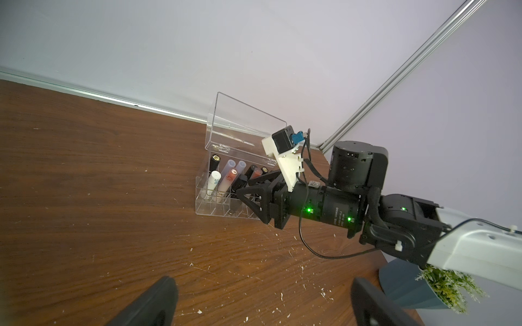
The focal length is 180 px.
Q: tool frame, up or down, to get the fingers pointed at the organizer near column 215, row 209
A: down
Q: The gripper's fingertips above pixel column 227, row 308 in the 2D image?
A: yes
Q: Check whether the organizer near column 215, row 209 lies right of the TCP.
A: no
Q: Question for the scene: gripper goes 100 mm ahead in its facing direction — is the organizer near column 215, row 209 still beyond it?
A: yes
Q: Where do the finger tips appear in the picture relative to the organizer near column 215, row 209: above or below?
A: below
